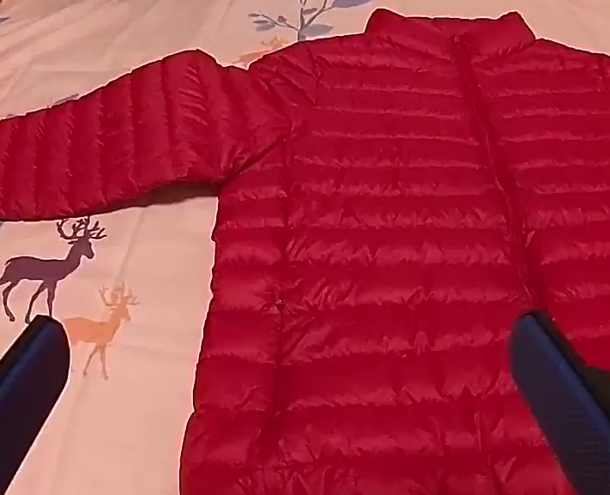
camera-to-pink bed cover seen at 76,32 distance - 0.631 m
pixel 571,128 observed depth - 0.432 m
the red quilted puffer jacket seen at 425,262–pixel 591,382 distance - 0.270 m
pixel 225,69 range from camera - 0.479 m
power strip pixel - Not visible
